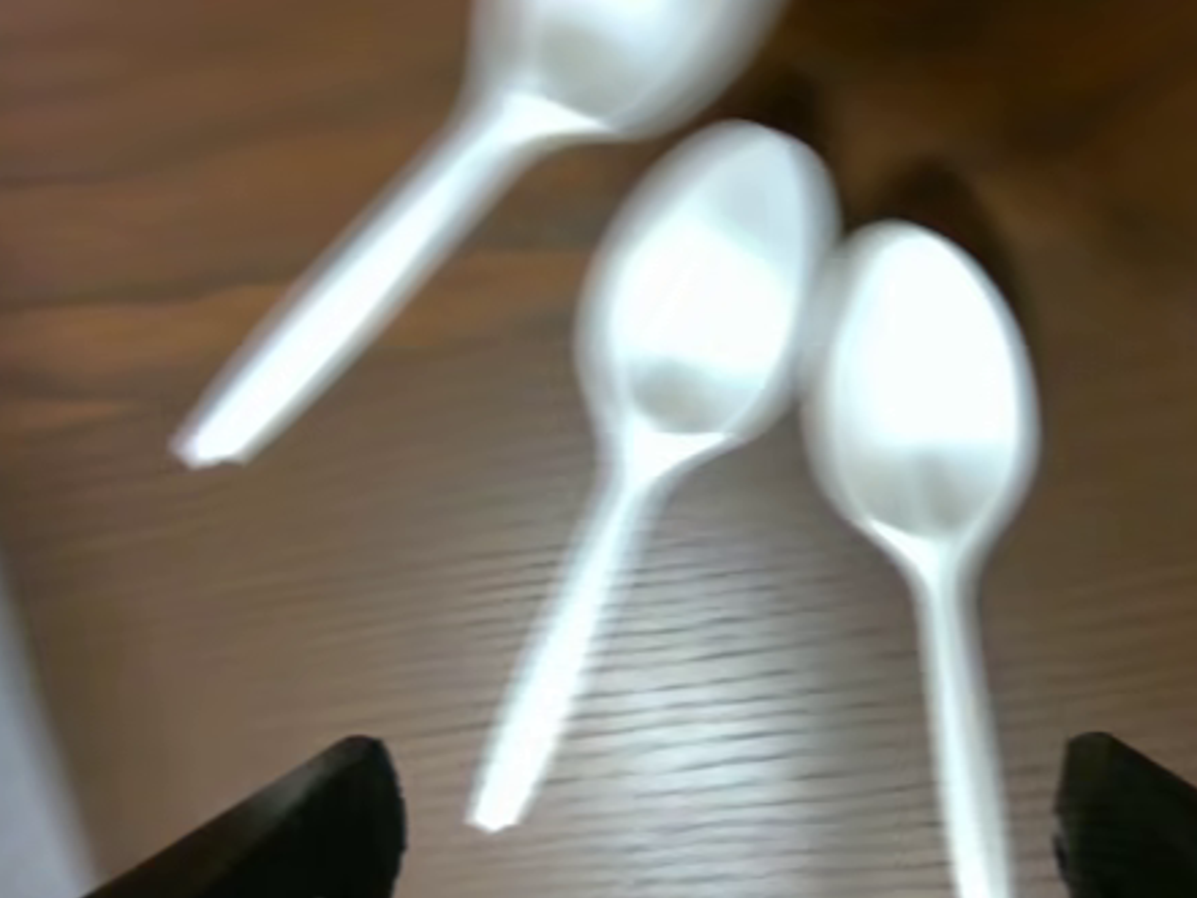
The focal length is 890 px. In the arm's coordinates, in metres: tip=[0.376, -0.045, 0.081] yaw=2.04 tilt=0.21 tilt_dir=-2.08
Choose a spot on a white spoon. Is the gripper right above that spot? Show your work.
White spoon: at (597, 66)
Going straight down, the gripper lands at: (767, 542)
Gap right in the image ~ -0.032 m
Gap up in the image ~ 0.090 m
Image right, in the arm's axes = (cos(yaw), sin(yaw)) = (cos(2.04), sin(2.04)) = (-0.452, 0.892)
Image up, in the arm's axes = (-sin(yaw), cos(yaw)) = (-0.892, -0.452)
Move = gap right * image right + gap up * image up = -0.032 * (-0.452, 0.892) + 0.090 * (-0.892, -0.452) = (-0.066, -0.069) m
Target = tip + move = (0.376, -0.045) + (-0.066, -0.069) = (0.310, -0.114) m
Length of the move = sqrt((-0.066)**2 + (-0.069)**2) = 0.095 m
Lined up (within 0.02 m)? 0.095 >= 0.02, so no
